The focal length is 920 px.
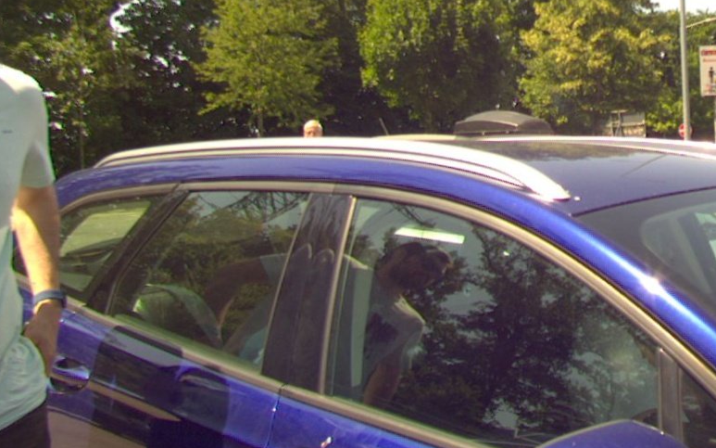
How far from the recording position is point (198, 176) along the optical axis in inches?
94.6

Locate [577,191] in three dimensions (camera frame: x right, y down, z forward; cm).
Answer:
(61, -8, 252)

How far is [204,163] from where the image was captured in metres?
2.46

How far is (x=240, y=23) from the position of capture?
32.1 m

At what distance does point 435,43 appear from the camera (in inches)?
1368

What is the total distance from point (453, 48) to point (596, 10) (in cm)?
1204

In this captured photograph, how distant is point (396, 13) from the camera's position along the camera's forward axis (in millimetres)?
34988

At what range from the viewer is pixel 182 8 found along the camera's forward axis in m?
42.1

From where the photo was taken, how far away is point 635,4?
22868 millimetres

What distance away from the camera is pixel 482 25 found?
34.2m

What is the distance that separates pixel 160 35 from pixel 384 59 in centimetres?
1025

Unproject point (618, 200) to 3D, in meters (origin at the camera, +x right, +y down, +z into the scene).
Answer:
(0.70, -0.05, 2.42)

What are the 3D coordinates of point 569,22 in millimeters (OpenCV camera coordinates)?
(5449, -5085, 23333)

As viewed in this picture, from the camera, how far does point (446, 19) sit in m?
34.2
